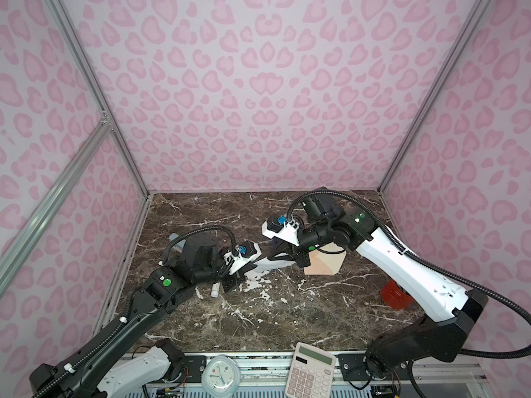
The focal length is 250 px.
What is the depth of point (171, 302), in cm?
48.5
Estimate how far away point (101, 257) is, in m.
0.933
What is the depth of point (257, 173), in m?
1.191
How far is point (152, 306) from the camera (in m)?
0.462
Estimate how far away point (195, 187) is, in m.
1.259
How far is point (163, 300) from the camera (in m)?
0.468
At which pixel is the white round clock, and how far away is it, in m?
(221, 376), 0.709 m
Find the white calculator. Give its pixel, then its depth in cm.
(310, 365), 73.2 cm
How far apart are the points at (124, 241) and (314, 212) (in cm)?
89.8
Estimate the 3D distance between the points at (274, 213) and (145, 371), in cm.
76.5
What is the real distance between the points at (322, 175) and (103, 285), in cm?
105.8
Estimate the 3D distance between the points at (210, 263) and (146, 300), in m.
0.159
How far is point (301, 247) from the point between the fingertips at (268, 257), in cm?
10.9
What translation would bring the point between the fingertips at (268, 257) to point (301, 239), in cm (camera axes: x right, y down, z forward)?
7.2, -5.7, -7.3
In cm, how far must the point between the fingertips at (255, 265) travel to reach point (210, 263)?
15.0
